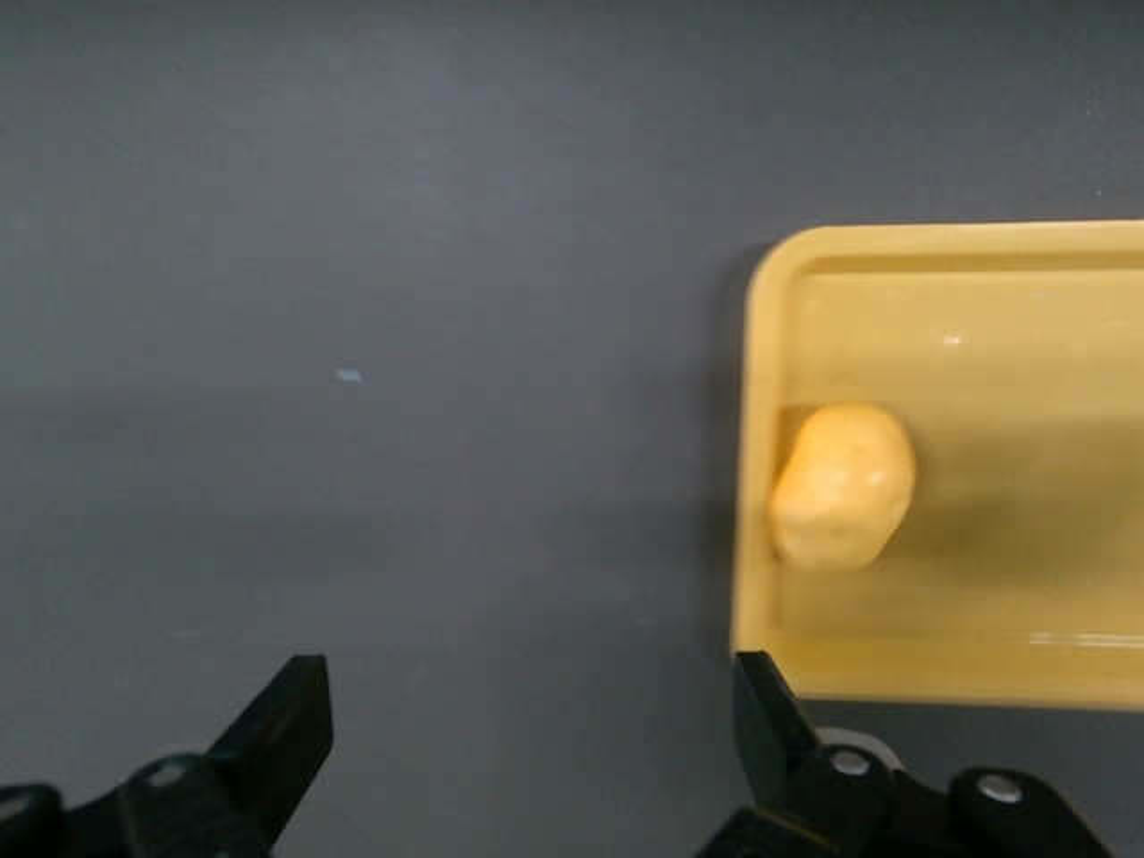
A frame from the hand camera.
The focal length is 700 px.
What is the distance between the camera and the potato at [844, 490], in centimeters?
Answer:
Seen from the camera, the potato at [844, 490] lies at a depth of 33.7 centimeters.
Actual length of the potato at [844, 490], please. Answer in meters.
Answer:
Judging from the image, the potato at [844, 490] is about 0.090 meters long.
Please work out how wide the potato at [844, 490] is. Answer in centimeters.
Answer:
The potato at [844, 490] is approximately 6.2 centimeters in width.
